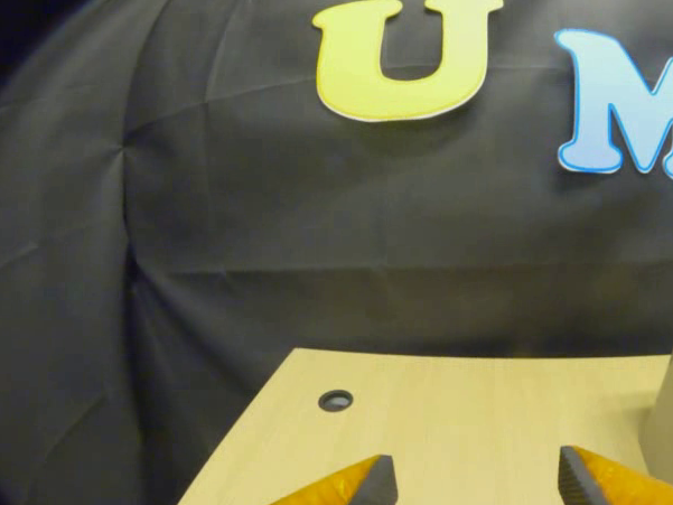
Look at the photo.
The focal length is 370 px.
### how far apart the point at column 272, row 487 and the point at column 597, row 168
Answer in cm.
76.4 centimetres.

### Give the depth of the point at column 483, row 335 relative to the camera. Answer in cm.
63.6 centimetres.

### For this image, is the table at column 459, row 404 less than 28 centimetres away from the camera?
No.

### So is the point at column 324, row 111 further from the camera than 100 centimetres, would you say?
No.

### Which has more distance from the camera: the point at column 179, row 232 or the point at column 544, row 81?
The point at column 179, row 232.

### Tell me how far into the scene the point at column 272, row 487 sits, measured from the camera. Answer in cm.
37.5 centimetres.

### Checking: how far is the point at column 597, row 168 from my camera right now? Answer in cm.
49.0 centimetres.

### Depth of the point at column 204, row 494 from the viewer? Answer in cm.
36.7 centimetres.

